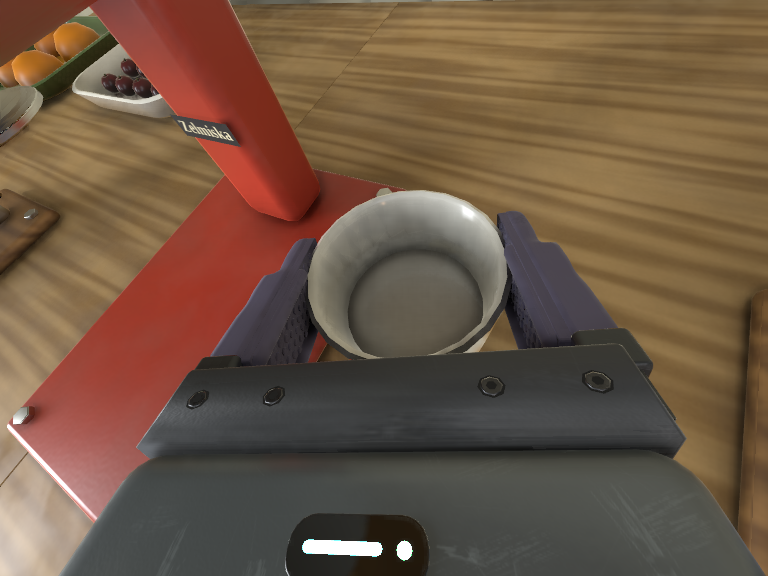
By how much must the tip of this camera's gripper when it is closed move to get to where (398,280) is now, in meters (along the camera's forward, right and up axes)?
(0.018, -0.003, -0.013)

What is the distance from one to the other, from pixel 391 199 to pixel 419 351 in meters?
0.072

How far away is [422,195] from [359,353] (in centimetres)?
7.7

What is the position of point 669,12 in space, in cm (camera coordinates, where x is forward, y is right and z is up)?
(28.5, 25.2, 24.4)

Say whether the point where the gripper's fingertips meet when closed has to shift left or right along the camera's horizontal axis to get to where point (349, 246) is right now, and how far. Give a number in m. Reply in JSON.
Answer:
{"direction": "left", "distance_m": 0.027}

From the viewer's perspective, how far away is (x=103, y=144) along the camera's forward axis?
378mm

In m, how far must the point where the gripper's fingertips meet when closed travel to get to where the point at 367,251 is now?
0.025

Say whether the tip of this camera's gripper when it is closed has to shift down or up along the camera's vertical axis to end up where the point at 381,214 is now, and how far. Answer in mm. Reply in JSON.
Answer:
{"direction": "up", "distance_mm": 19}

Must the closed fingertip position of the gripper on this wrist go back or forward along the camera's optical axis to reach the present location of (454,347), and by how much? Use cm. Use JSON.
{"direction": "back", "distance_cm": 4.2}

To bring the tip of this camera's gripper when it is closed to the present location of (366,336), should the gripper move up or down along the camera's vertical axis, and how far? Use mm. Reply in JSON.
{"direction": "down", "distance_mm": 41}

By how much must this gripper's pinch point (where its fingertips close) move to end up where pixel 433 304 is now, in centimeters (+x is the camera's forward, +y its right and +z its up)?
(0.7, 1.4, -2.5)

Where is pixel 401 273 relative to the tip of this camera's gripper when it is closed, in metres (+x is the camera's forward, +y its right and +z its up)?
(0.019, -0.001, -0.009)

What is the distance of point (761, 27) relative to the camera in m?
0.254

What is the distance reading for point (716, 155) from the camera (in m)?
0.208

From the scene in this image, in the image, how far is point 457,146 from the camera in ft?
0.851

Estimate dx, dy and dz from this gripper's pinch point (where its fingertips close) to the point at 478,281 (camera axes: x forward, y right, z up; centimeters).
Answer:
(0.6, 3.6, -1.4)

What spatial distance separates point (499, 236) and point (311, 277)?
7.8 cm

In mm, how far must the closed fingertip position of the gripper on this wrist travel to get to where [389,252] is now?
26

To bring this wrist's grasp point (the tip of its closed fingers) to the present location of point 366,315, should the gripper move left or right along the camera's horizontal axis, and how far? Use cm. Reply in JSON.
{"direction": "left", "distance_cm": 1.9}

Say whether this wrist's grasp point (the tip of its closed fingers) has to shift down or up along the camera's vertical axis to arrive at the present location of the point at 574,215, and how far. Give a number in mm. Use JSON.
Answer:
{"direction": "up", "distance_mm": 30}
